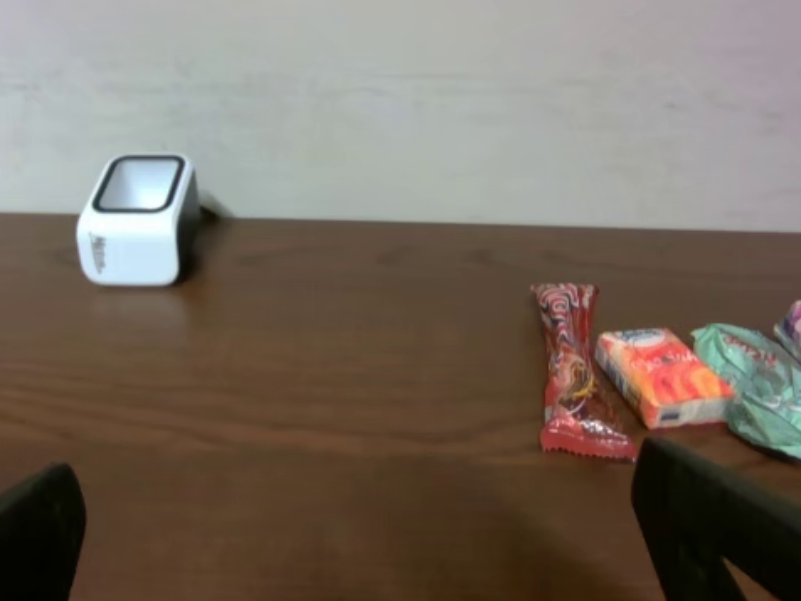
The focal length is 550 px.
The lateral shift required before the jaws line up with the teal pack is twenty-four centimetres to the right.
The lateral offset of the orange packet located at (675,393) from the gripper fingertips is twenty centimetres to the right.
